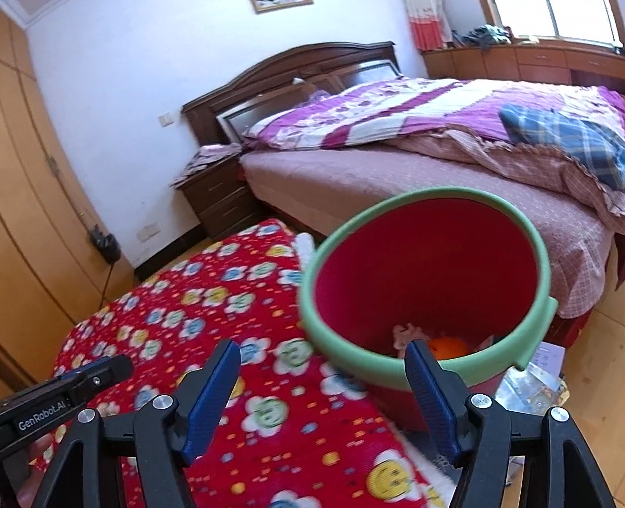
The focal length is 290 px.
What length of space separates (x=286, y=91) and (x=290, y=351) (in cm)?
217.9

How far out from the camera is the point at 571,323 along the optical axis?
0.393 meters

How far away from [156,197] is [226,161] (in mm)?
611

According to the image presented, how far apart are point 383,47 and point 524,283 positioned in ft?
9.633

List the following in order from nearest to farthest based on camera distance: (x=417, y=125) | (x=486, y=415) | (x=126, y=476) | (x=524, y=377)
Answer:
(x=486, y=415) < (x=126, y=476) < (x=524, y=377) < (x=417, y=125)

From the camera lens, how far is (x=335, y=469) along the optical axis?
0.145m

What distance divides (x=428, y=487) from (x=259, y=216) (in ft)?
6.169

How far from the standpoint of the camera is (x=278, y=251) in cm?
40.0

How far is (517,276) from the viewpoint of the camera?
247mm

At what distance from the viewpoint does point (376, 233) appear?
0.351m

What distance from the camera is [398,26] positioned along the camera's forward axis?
2.281 metres

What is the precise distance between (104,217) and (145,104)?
84.3 centimetres

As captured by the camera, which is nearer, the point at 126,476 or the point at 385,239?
the point at 126,476

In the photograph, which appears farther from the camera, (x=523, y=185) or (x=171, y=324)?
(x=523, y=185)

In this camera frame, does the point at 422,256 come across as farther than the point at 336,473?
Yes

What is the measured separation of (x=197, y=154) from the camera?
71.82 inches

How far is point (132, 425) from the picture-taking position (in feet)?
0.209

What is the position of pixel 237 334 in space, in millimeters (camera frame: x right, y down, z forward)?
(-80, 85, 292)

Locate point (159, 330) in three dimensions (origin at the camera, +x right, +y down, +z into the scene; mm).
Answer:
(-215, 104, 355)

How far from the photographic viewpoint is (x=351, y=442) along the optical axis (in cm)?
15.8

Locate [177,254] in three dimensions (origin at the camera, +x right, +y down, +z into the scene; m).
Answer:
(-1.030, -0.003, 2.038)

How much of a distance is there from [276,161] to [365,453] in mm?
1370

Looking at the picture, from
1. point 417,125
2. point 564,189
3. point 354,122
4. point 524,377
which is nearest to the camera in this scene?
point 524,377
